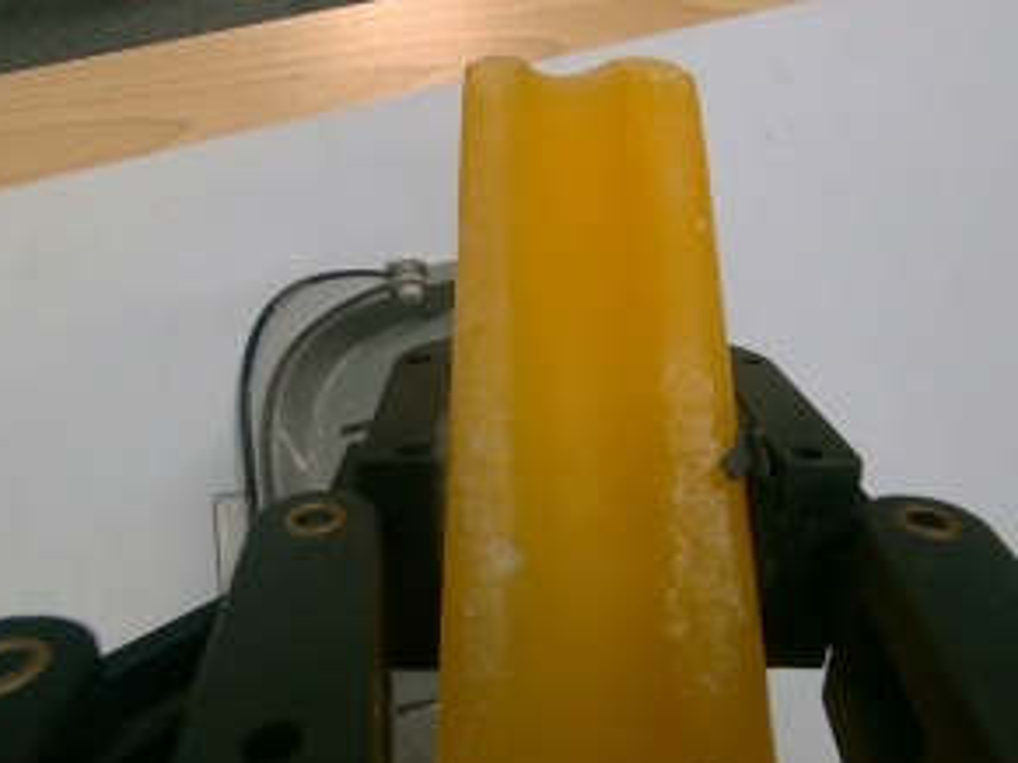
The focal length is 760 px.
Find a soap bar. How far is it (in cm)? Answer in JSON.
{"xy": [603, 743], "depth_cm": 7.0}
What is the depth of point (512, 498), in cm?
7.8
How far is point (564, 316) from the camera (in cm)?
8.6
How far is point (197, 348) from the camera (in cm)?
21.5
